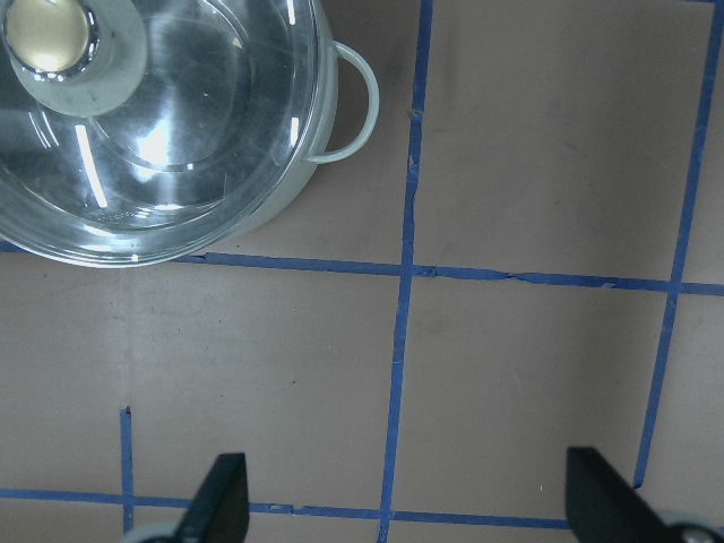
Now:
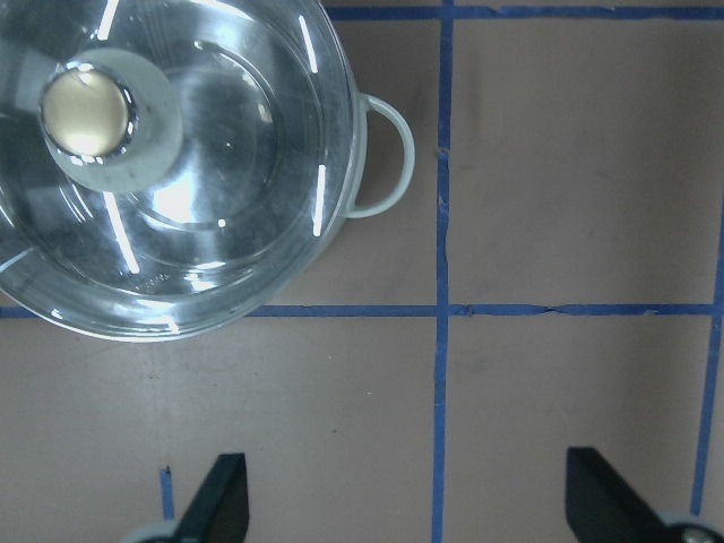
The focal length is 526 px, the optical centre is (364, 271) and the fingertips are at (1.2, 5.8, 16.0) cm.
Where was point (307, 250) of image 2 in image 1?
[266, 188]
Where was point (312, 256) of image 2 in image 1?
[272, 196]
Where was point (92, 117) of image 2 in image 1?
[54, 34]
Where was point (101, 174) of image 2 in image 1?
[62, 94]
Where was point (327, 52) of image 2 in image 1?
out of view
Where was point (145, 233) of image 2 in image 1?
[111, 167]
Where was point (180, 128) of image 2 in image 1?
[144, 56]
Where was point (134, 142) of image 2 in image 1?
[95, 63]
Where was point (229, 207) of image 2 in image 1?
[199, 152]
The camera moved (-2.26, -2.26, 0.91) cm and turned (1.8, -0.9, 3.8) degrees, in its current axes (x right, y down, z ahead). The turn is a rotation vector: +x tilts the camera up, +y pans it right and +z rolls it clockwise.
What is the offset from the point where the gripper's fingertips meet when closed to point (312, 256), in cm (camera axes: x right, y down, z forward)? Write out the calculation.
Match in image 1: (272, 196)
Lens distortion: small
With the camera's turn undone = (272, 196) rotated by (-1.8, 0.9, -3.8) degrees = (277, 219)
Shift in y = 219 − 256 = -37 px
Pixels from centre = 219 − 271 = -52 px
Depth = (focal length × move down − pixels from centre × move ahead) ÷ shift = (526 × (-2.26) − (-52) × 0.91) ÷ (-37) = (-1188.76 − (-47.32)) ÷ (-37) = -1141.44 ÷ (-37) = 30.8 cm
Right of the camera = (x − centre x) × depth ÷ focal length = (312 − 364) × 30.8 ÷ 526 = -3.0 cm
Down from the camera = (y − centre y) × depth ÷ focal length = (256 − 271) × 30.8 ÷ 526 = -0.9 cm
From the fingertips = (right, down, depth) − fingertips = (-3.0, -0.9, 30.8) − (1.2, 5.8, 16.0) = (-4.2, -6.7, 14.8) cm
Between the fingers? no
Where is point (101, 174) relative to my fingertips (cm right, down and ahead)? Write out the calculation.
Match in image 1: (62, 94)
Lens distortion: small
With the camera's turn undone = (62, 94) rotated by (-1.8, 0.9, -3.8) degrees = (65, 133)
Shift in y = 133 − 174 = -41 px
Pixels from centre = 133 − 271 = -138 px
Depth = (focal length × move down − pixels from centre × move ahead) ÷ shift = (526 × (-2.26) − (-138) × 0.91) ÷ (-41) = (-1188.76 − (-125.58)) ÷ (-41) = -1063.18 ÷ (-41) = 25.9 cm
Right of the camera = (x − centre x) × depth ÷ focal length = (101 − 364) × 25.9 ÷ 526 = -12.9 cm
Down from the camera = (y − centre y) × depth ÷ focal length = (174 − 271) × 25.9 ÷ 526 = -4.8 cm
From the fingertips = (right, down, depth) − fingertips = (-12.9, -4.8, 25.9) − (1.2, 5.8, 16.0) = (-14.1, -10.6, 9.9) cm
Between the fingers? no
